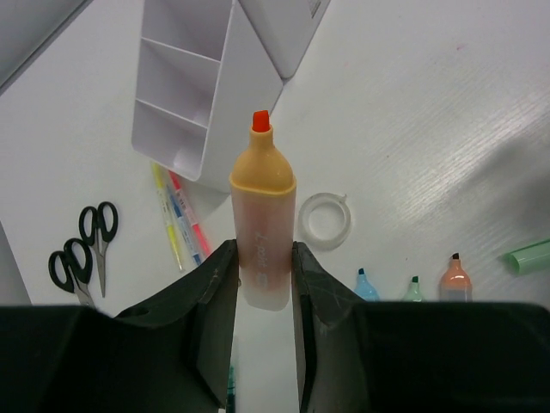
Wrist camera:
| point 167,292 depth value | 4 in |
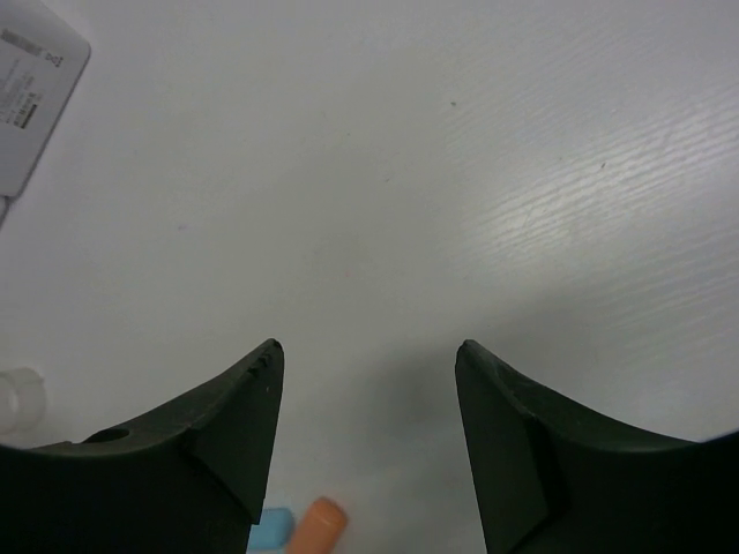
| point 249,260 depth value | 12 in |
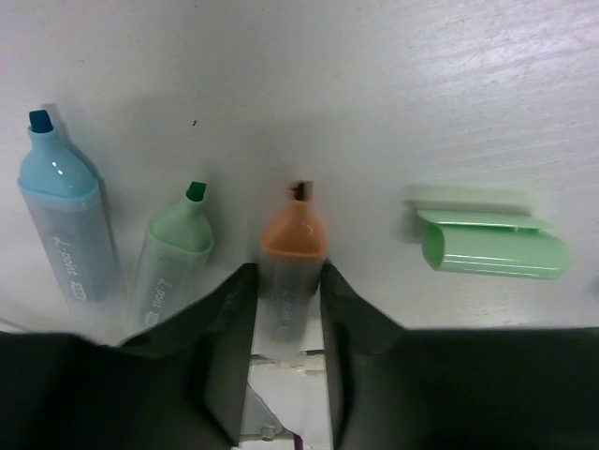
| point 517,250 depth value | 4 in |
